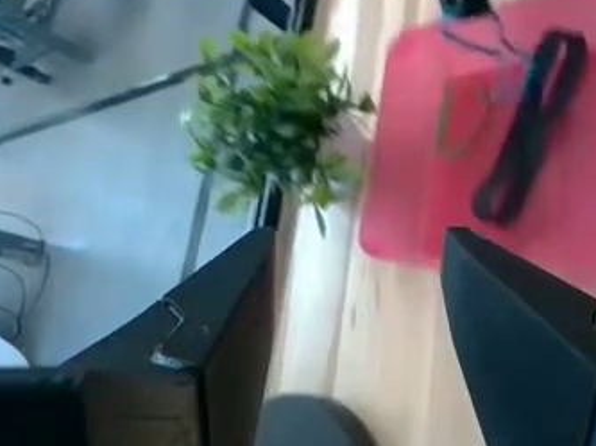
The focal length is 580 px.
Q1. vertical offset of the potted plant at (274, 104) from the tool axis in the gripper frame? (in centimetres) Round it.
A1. down: 6

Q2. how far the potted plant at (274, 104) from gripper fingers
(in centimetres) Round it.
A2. 33

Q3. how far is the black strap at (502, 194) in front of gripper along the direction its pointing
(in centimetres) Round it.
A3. 29

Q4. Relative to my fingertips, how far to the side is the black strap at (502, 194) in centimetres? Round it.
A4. right: 12

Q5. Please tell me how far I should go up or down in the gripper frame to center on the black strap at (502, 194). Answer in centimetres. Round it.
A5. down: 11

